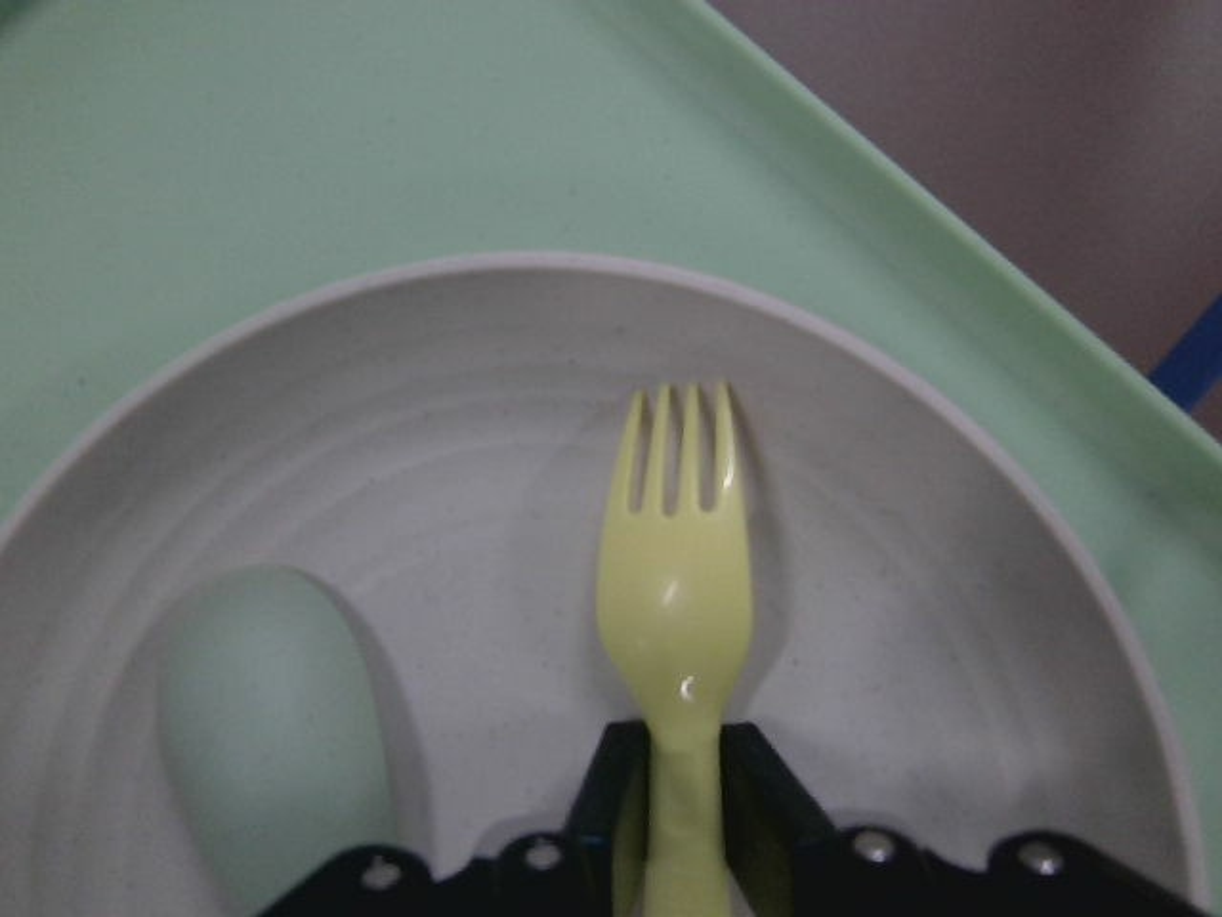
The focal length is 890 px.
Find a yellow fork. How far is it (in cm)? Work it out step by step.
Pixel: (676, 616)
Opposite edges: (606, 649), (745, 649)
Apparent size = 745 - 606 = 139 px
Real size ~ 2.3 cm
Distance from the camera = focal length * real size / apparent size = 890 * 2.3 / 139 = 14.7 cm
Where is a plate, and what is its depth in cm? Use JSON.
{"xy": [401, 438], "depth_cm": 15.7}
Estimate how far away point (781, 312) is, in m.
0.147
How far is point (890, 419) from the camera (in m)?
0.147
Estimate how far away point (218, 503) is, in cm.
15.2
